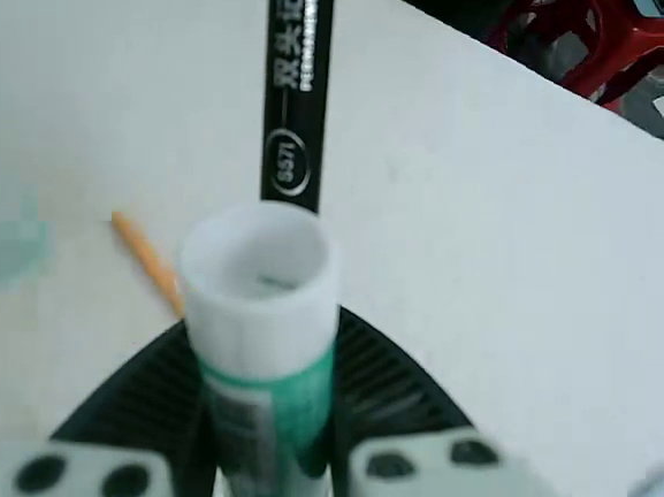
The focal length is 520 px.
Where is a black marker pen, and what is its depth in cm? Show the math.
Location: (297, 61)
Edges: (266, 76), (326, 78)
Span in the image = sqrt((326 - 266)**2 + (78 - 76)**2) = 60 px
Actual span ~ 1.2 cm
Distance = focal length * actual span / span in the image = 520 * 1.2 / 60 = 10.4 cm
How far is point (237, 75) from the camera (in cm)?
35.7
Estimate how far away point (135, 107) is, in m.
0.334
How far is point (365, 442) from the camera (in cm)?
8.4
